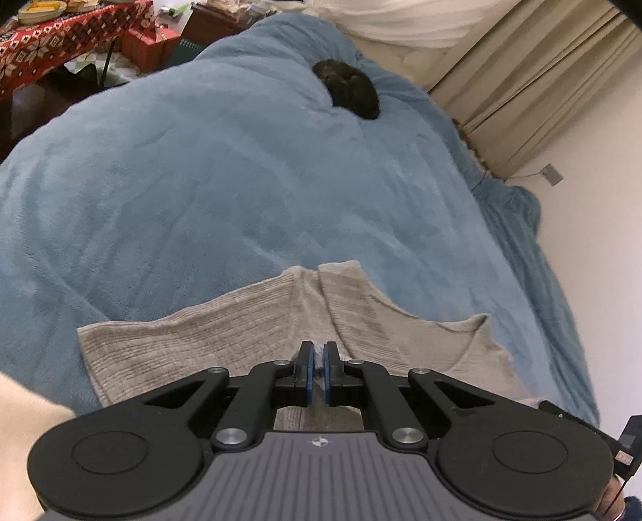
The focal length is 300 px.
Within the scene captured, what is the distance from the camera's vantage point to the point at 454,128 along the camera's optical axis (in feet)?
3.93

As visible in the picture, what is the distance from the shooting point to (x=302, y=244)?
0.31 meters

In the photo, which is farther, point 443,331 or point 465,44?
point 465,44

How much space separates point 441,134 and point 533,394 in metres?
1.14

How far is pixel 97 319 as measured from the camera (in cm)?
14.8

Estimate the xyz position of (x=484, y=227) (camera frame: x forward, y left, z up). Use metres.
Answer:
(0.703, -0.435, 0.145)

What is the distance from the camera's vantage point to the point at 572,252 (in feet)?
3.46

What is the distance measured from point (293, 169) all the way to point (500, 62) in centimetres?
153.7

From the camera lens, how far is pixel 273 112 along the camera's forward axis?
16.53 inches

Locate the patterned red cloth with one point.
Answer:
(60, 38)

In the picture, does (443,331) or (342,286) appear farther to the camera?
(443,331)

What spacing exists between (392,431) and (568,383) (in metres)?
1.09

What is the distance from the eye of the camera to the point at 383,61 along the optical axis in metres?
1.21

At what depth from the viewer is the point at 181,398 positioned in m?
0.08

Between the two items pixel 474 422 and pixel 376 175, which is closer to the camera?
pixel 474 422

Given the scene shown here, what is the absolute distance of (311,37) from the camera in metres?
0.87

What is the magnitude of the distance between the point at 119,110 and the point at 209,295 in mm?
276

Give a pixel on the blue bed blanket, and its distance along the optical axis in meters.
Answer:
(240,180), 0.294 meters

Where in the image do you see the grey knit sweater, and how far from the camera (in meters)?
[240, 341], 0.212 meters

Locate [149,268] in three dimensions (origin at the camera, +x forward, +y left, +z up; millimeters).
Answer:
(189, 122, 9)
